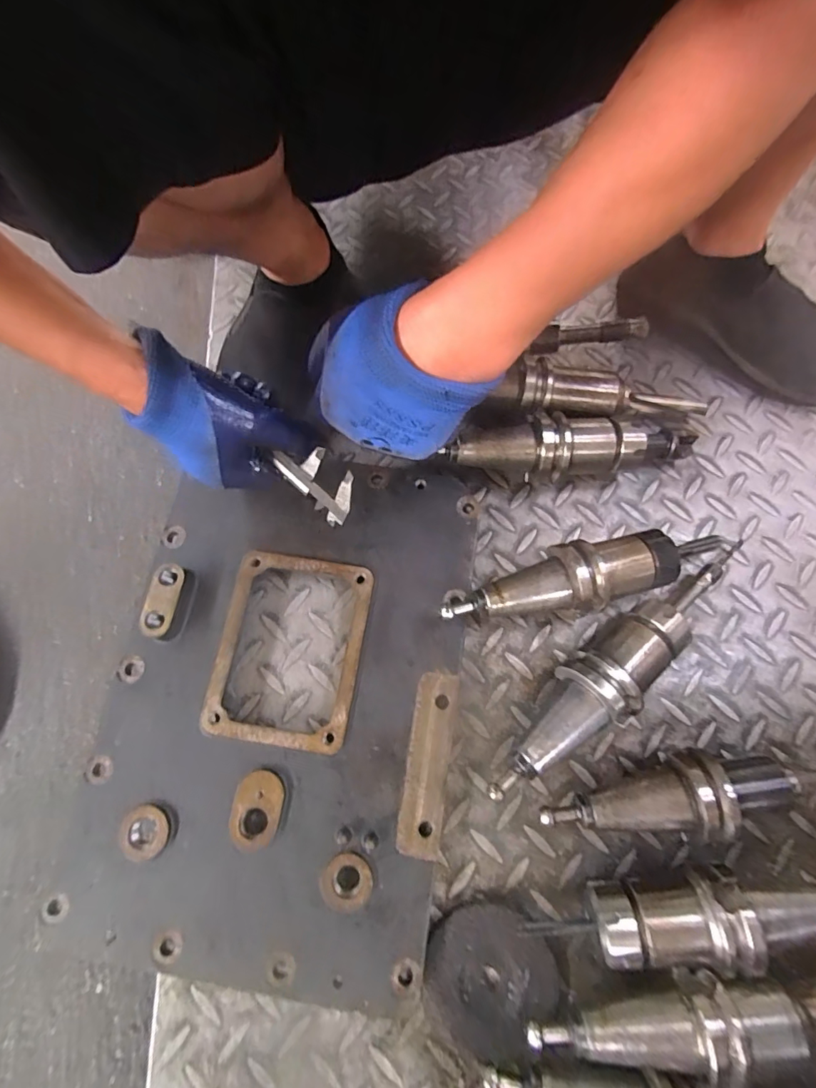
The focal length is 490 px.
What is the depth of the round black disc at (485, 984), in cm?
34.1
